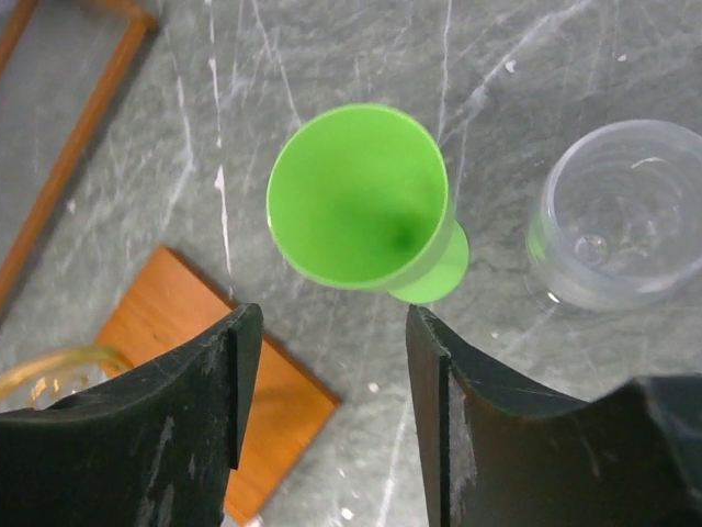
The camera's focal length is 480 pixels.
What's the distance to the spot at (142, 307) from the camera position?
Answer: 41.3 cm
What is the distance between the camera and the spot at (133, 174)?
Answer: 46.5 cm
which is nearer, the spot at (24, 186) or the spot at (333, 36)
Answer: the spot at (333, 36)
If you measured straight from the spot at (142, 307) to the spot at (363, 406) with a ruler, what would you get?
Answer: 21.0 cm
